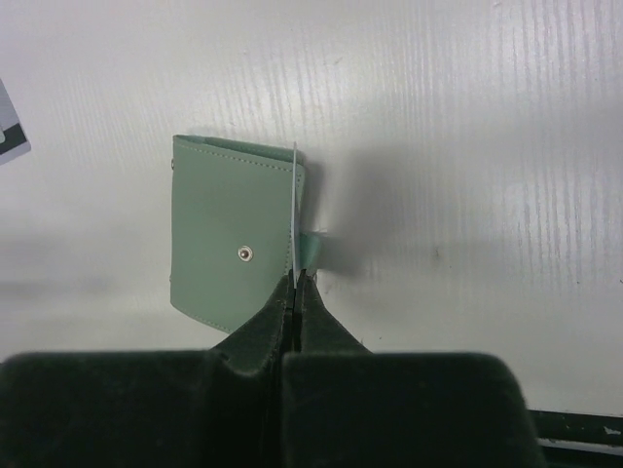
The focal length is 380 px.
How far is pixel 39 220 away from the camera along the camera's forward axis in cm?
27.1

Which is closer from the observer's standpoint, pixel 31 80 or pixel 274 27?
pixel 274 27

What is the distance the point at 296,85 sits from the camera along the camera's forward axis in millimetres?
189

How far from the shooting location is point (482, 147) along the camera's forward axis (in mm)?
171

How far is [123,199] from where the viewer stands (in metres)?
0.242

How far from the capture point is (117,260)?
0.257 m

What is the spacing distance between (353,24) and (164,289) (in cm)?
19.2

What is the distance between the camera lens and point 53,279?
28.3cm

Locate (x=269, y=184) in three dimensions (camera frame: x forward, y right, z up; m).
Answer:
(0.185, -0.022, 0.025)

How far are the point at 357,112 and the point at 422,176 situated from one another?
0.044 metres

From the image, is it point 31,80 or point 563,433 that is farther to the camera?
point 31,80

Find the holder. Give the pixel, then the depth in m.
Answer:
[232, 244], 0.203 m

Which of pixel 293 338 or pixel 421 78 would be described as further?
pixel 421 78

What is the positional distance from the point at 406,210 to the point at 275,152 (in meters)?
0.073

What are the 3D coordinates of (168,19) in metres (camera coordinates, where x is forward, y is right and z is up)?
(0.200, -0.077, 0.114)

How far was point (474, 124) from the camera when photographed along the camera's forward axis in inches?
6.67

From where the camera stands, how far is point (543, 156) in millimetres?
165

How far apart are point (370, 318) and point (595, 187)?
122 millimetres
